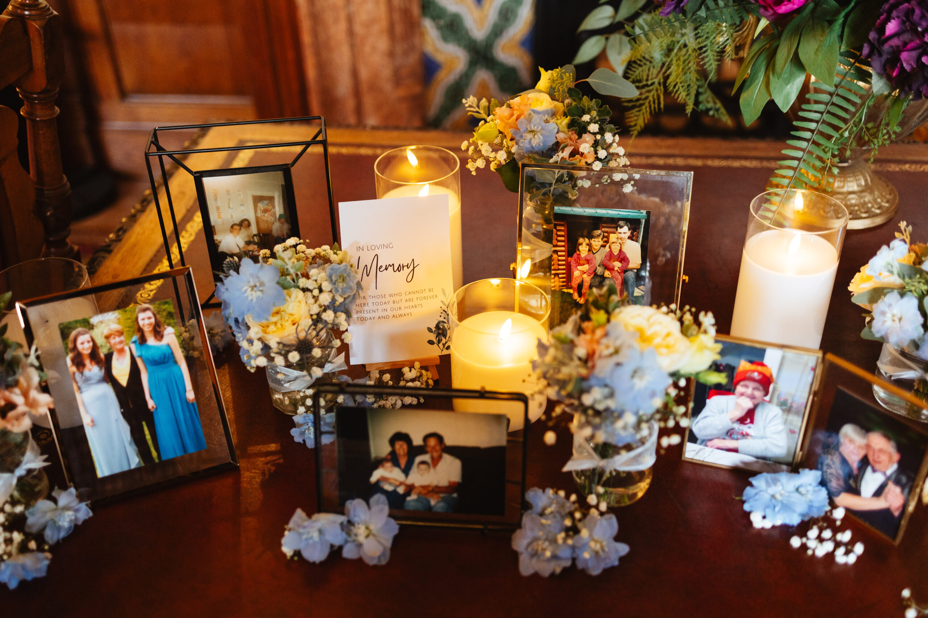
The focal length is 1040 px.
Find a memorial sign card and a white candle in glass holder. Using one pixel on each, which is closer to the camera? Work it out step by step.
Memorial sign card: pixel (398, 276), depth ≈ 97.3 cm
White candle in glass holder: pixel (497, 362), depth ≈ 87.7 cm
Compare the depths: 87.7 < 97.3
Closer: white candle in glass holder
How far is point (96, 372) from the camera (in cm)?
82.3
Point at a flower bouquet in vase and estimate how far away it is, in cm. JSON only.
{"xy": [624, 386], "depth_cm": 73.1}
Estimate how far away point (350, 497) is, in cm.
81.9
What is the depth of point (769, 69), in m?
0.97
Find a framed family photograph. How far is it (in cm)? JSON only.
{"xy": [130, 382], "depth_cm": 83.2}
